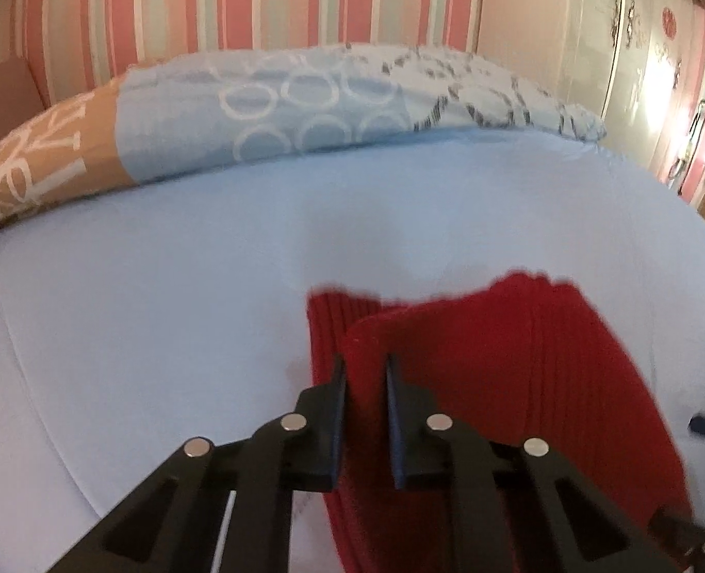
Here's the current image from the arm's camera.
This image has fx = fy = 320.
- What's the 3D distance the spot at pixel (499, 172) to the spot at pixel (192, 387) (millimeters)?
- 507 mm
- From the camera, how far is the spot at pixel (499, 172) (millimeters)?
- 455 mm
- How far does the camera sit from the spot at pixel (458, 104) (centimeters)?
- 49.6 cm
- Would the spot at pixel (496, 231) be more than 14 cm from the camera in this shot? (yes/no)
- yes
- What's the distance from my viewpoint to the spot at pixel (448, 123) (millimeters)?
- 507 mm
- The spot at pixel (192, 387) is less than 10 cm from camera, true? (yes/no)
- no
